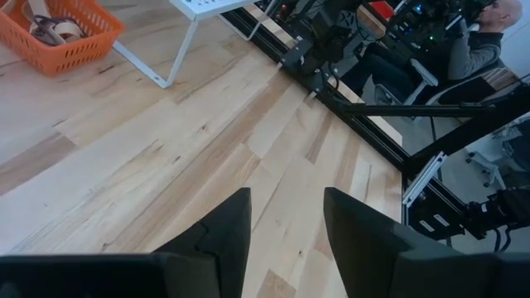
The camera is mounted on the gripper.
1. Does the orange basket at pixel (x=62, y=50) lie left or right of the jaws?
For the orange basket at pixel (x=62, y=50), it's left.
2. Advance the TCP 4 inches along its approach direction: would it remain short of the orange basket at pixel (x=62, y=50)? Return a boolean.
true
